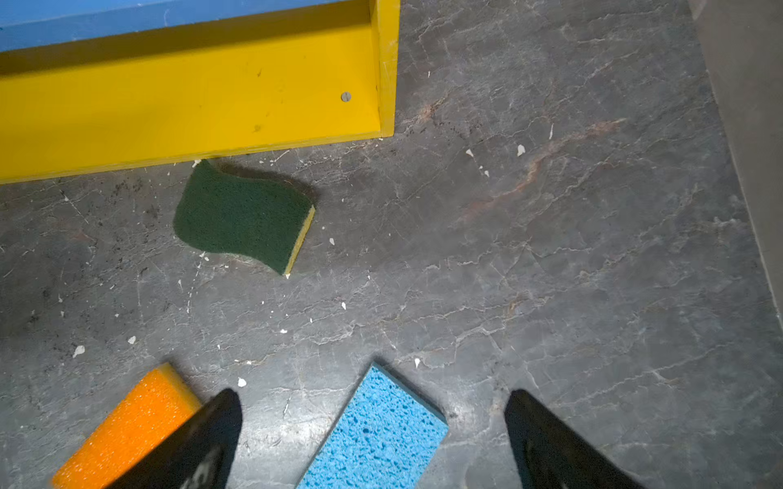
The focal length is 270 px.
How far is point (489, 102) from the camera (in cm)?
26.7
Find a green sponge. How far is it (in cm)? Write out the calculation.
Location: (246, 216)
Edges: (181, 198), (304, 235)
Size in pixels = sqrt((304 - 181)^2 + (235 - 198)^2) = 128 px
Physical size ≈ 11.6 cm
Depth = focal length * physical size / size in pixels = 270 * 11.6 / 128 = 24.5 cm
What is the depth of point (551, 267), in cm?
24.5
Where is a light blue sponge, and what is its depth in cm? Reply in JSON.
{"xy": [390, 430], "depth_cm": 22.0}
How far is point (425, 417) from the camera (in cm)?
22.0
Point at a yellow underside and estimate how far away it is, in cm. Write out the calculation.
Location: (308, 221)
Edges: (285, 274), (314, 207)
Size in pixels = sqrt((314 - 285)^2 + (274 - 207)^2) = 73 px
Physical size ≈ 6.2 cm
Depth = focal length * physical size / size in pixels = 270 * 6.2 / 73 = 22.9 cm
